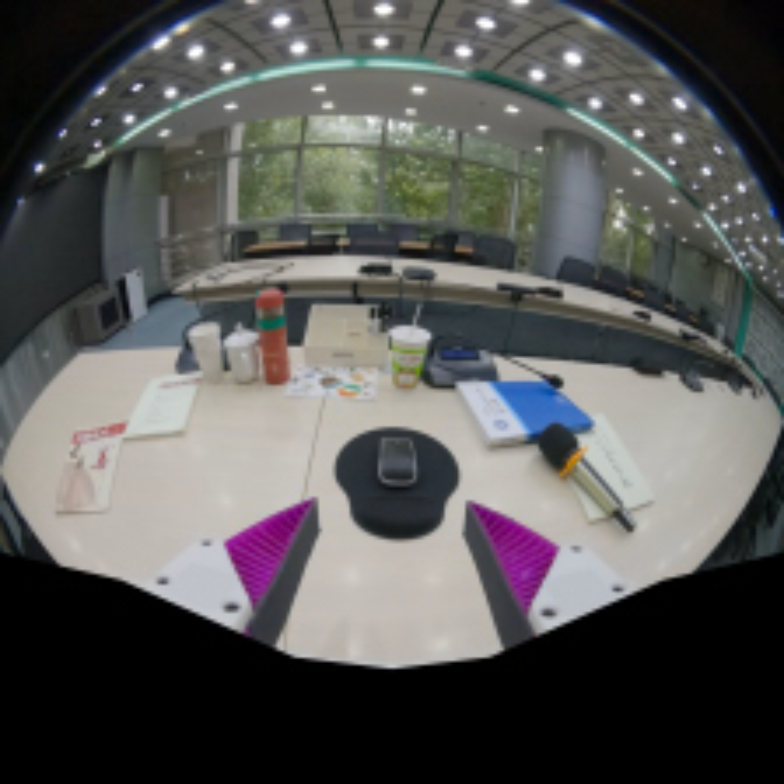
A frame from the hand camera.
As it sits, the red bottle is 22 cm tall.
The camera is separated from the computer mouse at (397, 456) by 51 cm.
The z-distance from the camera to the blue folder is 67 cm.
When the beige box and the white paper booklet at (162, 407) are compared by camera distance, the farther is the beige box.
